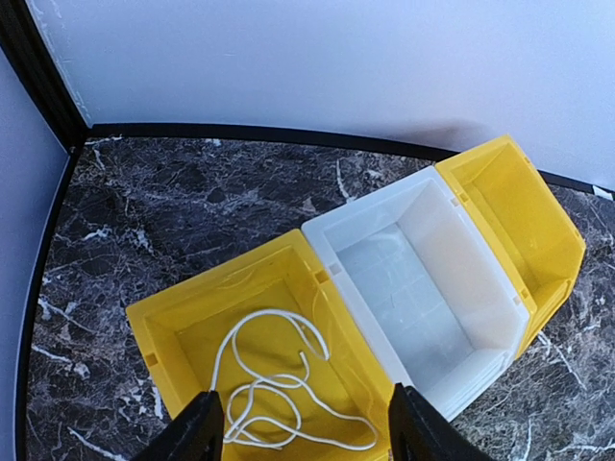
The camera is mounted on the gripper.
For the fingertips to be even with the end yellow bin located at 536,244, the arm must advance 0.19 m.
Measured against the claw, the white bin located at 438,311 lies right.
The left/right gap between the gripper fingers and the end yellow bin located at 536,244 measures 0.24 m right.
The fingertips would come level with the white bin located at 438,311 after a forward move of 0.16 m.
